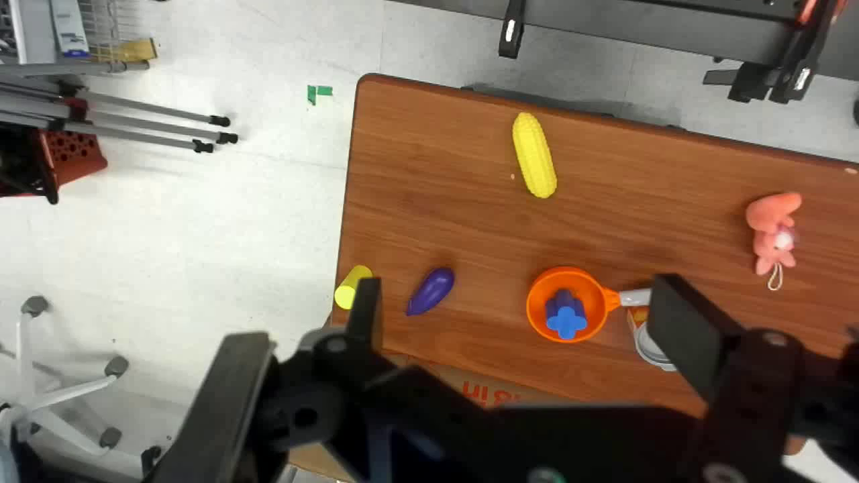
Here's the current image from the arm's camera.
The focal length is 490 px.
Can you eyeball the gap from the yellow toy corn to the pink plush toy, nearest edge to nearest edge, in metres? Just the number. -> 0.195
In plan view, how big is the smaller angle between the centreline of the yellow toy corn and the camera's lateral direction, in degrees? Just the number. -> 68
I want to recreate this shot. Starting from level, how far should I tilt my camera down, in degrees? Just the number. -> 66
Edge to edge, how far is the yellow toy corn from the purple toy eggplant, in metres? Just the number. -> 0.138
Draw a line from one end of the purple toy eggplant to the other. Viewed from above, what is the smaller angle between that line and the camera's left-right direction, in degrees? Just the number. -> 51
